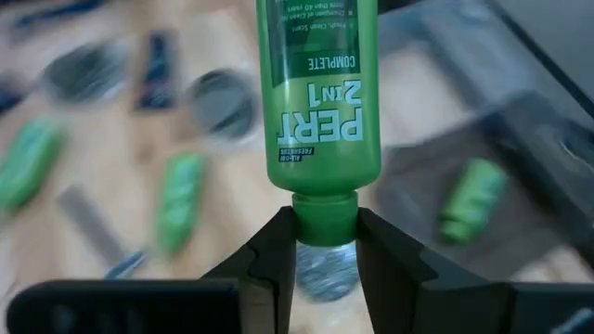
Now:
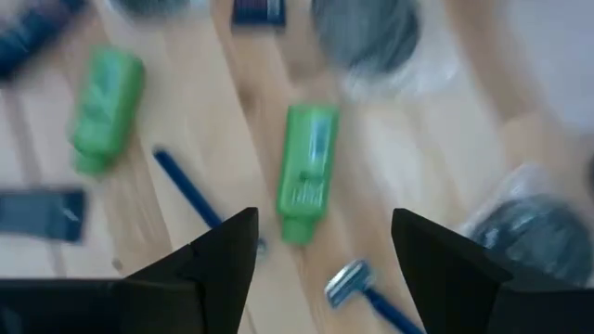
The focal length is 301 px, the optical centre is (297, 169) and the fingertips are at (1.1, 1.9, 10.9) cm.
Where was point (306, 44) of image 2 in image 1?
[186, 121]
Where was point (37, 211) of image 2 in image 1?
out of view
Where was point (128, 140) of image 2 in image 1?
[42, 184]
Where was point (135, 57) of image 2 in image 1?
[55, 130]
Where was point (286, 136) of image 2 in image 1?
[163, 177]
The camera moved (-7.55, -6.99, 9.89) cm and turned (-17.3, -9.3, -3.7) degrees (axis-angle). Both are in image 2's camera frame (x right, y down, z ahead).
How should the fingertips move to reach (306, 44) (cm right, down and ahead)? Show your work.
Same point in image 1: (186, 121)
Lens distortion: small
Corrected for the turn = (186, 121) rotated by (17.3, 9.3, 3.7) degrees = (237, 18)
Shift in x = 237 - 306 = -69 px
Pixels from centre = 237 - 297 = -60 px
Depth = (focal length · move right - pixels from centre · move ahead) / shift = (301 · (-7.55) - (-60) · 9.89) / (-69) = (-2272.55 - (-593.4)) / (-69) = -1679.15 / (-69) = 24.3 cm
Right of the camera = (x - centre x) · depth / focal length = (306 - 297) · 24.3 / 301 = 0.7 cm
Down from the camera = (y - centre y) · depth / focal length = (44 - 169) · 24.3 / 301 = -10.1 cm
Offset = (right, down, depth) - fingertips = (0.7, -10.1, 24.3) - (1.1, 1.9, 10.9) = (-0.4, -12.0, 13.4) cm
Is that point where the fingertips would close? no
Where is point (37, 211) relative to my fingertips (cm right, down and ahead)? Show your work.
Same point in image 1: out of view, so can't triangulate
Depth ≈ 23.5 cm
Right of the camera ≈ -20.6 cm
Down from the camera ≈ 3.3 cm
Offset = (right, down, depth) - fingertips = (-20.6, 3.3, 23.5) - (1.1, 1.9, 10.9) = (-21.7, 1.4, 12.6) cm
Is that point where the fingertips would close? no
